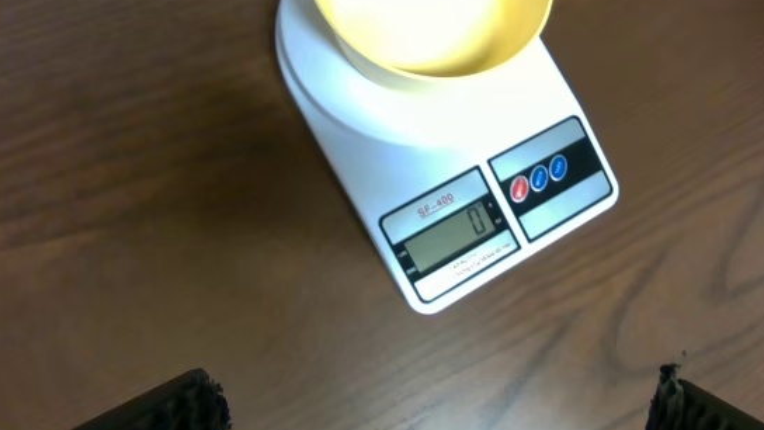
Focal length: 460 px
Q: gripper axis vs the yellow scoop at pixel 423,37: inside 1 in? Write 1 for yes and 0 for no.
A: 0
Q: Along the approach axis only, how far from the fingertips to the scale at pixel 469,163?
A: 7.4 in forward.
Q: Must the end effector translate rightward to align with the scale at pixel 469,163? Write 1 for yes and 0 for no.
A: 1
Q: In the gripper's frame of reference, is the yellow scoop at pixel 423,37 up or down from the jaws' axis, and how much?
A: 2.5 in up.
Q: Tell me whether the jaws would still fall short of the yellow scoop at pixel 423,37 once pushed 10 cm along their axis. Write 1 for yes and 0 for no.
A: 1
